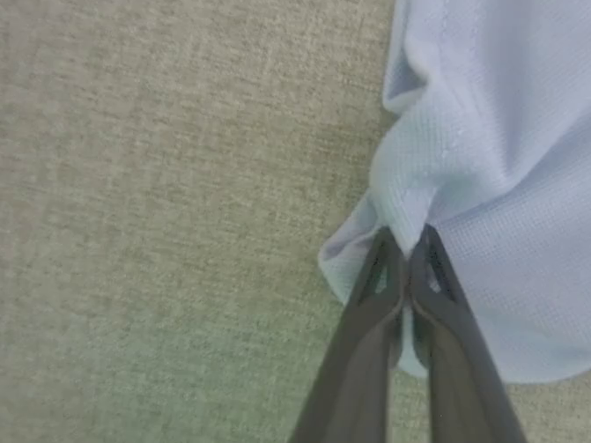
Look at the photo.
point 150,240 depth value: 0.11 metres
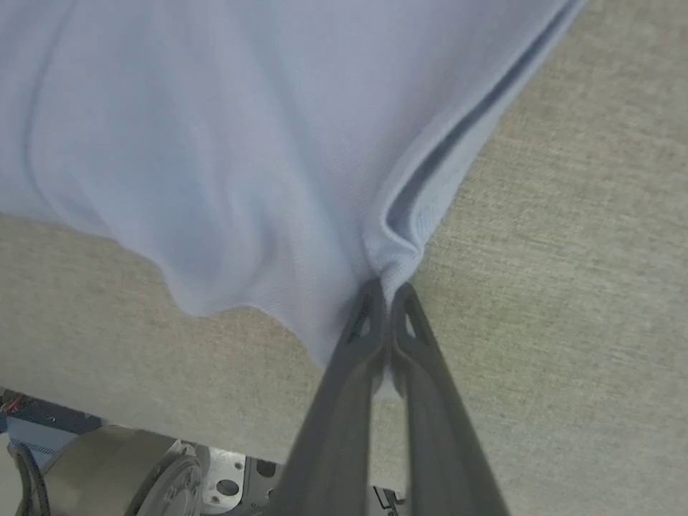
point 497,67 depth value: 0.07 metres
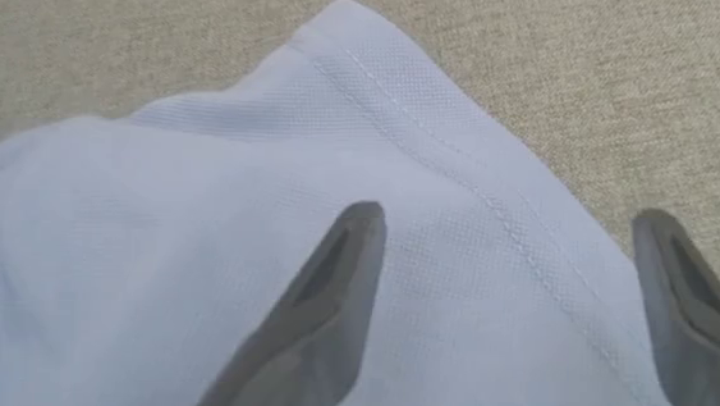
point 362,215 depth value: 0.10 metres
